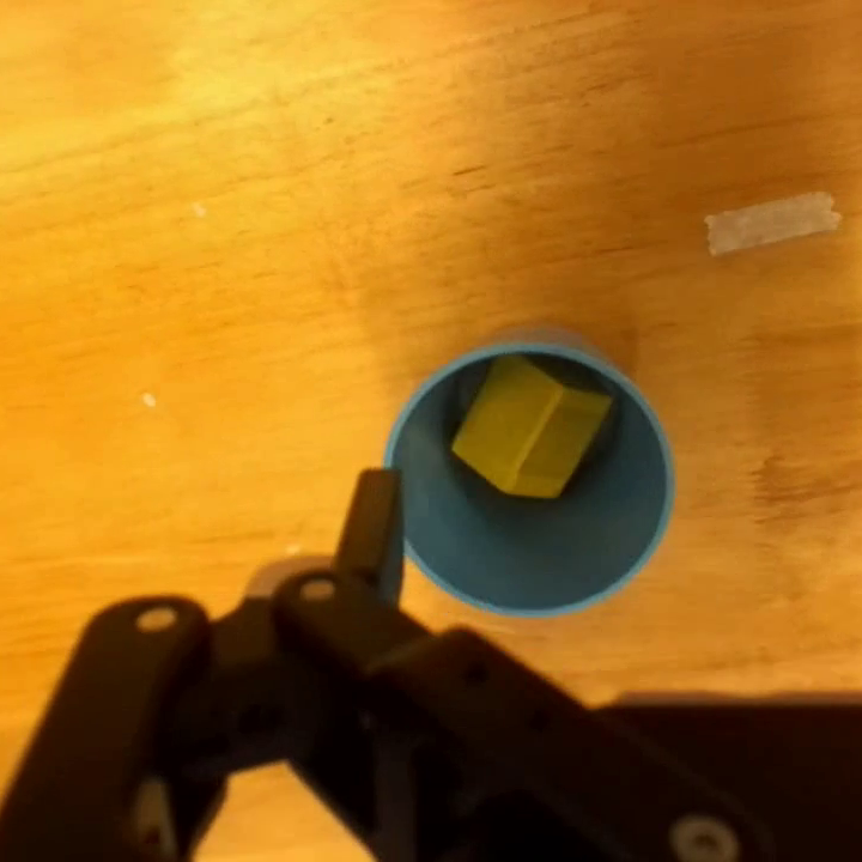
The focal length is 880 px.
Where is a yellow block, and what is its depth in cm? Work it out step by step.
Pixel: (526, 431)
Endpoints: (497, 490), (557, 378)
Size in pixels = sqrt((557 - 497)**2 + (490 - 378)**2) = 127 px
Physical size ~ 4.2 cm
Distance from the camera = focal length * physical size / size in pixels = 880 * 4.2 / 127 = 29.1 cm
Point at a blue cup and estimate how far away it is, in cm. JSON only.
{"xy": [545, 564], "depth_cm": 27.0}
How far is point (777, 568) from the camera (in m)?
0.330
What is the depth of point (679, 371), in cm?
31.1
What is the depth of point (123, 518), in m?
0.352
